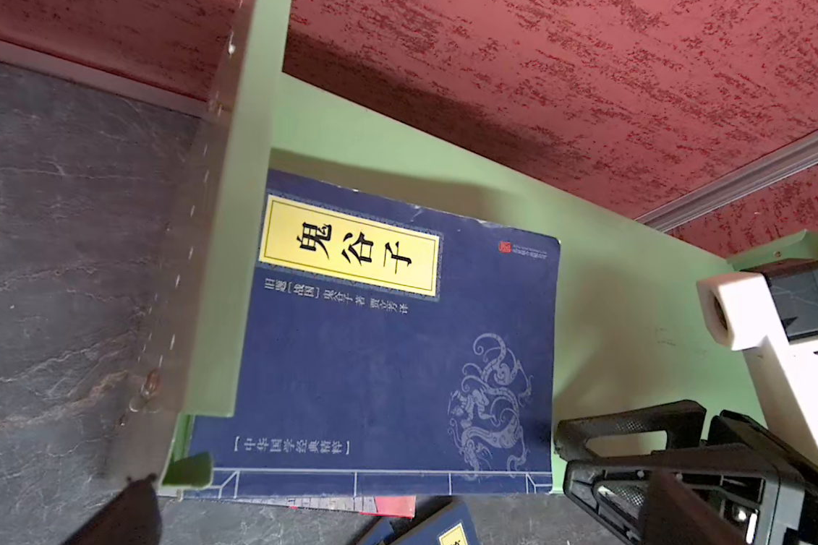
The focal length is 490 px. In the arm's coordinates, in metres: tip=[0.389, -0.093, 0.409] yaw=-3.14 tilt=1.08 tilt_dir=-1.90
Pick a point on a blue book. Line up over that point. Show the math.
Blue book: pixel (394, 380)
Going straight down, the gripper lands at: (235, 511)
Offset right in the picture ~ 0.064 m
Offset up in the picture ~ 0.051 m
Picture right, in the arm's axes = (cos(yaw), sin(yaw)) = (cos(-3.14), sin(-3.14)) = (-1.000, -0.002)
Picture up, in the arm's axes = (-sin(yaw), cos(yaw)) = (0.002, -1.000)
Move = offset right * picture right + offset up * picture up = 0.064 * (-1.000, -0.002) + 0.051 * (0.002, -1.000) = (-0.064, -0.051) m
Target = tip + move = (0.389, -0.093) + (-0.064, -0.051) = (0.325, -0.144) m
Length of the move = sqrt((-0.064)**2 + (-0.051)**2) = 0.082 m
Lined up to begin with (within 0.02 m)? 0.082 >= 0.02, so no
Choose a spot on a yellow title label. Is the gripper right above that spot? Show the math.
Yellow title label: pixel (322, 241)
Going straight down, the gripper lands at: (235, 511)
Offset right in the picture ~ 0.019 m
Offset up in the picture ~ 0.105 m
Picture right, in the arm's axes = (cos(yaw), sin(yaw)) = (cos(-3.14), sin(-3.14)) = (-1.000, -0.002)
Picture up, in the arm's axes = (-sin(yaw), cos(yaw)) = (0.002, -1.000)
Move = offset right * picture right + offset up * picture up = 0.019 * (-1.000, -0.002) + 0.105 * (0.002, -1.000) = (-0.019, -0.105) m
Target = tip + move = (0.389, -0.093) + (-0.019, -0.105) = (0.370, -0.198) m
Length of the move = sqrt((-0.019)**2 + (-0.105)**2) = 0.107 m
Lined up (within 0.02 m)? 0.107 >= 0.02, so no
